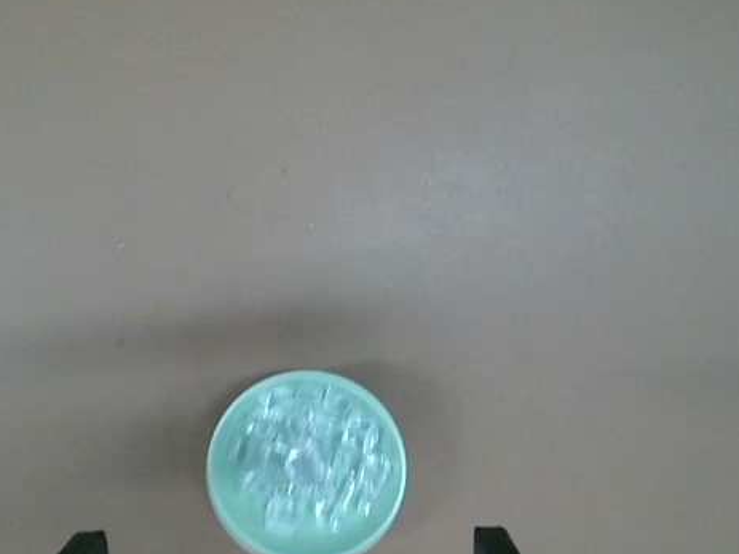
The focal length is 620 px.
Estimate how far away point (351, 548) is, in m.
0.425
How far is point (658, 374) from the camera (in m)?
0.457
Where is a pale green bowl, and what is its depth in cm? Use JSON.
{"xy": [313, 548], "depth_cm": 43.9}
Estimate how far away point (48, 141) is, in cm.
45.6
